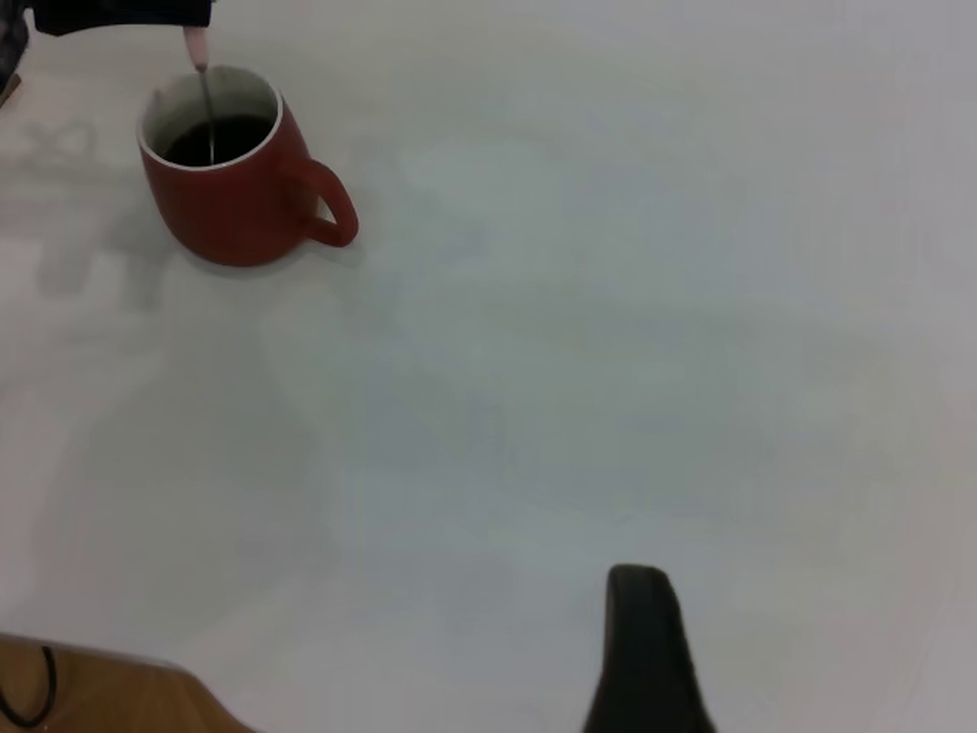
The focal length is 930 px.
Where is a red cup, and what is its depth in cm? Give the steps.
Position in the image: (229, 199)
Endpoints: (166, 224), (301, 135)
Apparent size = sqrt((301 - 166)^2 + (224 - 135)^2) = 162 px
Physical size: about 9.7 cm
Distance from the camera = focal length * physical size / apparent size = 930 * 9.7 / 162 = 55.7 cm
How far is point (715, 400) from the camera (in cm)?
53.3
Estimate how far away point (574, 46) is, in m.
0.677
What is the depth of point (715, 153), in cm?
62.7
